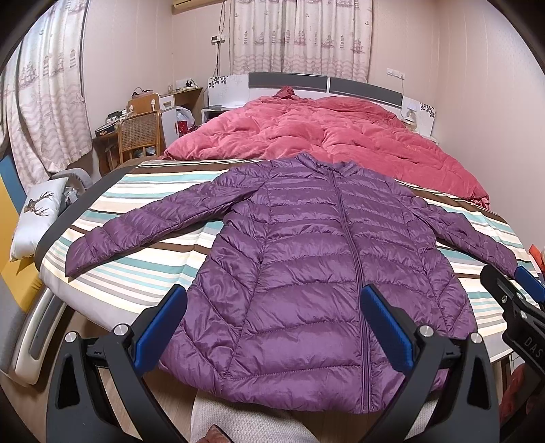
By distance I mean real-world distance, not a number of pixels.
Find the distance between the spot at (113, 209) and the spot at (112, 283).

264mm or so.

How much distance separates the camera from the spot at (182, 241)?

Depth: 359mm.

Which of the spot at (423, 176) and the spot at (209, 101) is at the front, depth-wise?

The nearer one is the spot at (423, 176).

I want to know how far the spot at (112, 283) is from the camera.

Somewhere near 278mm.

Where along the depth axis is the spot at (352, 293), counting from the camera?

It's about 244mm away.

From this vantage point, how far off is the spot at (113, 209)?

It's about 443mm away.

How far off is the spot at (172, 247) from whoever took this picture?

The spot at (172, 247) sits about 347mm away.

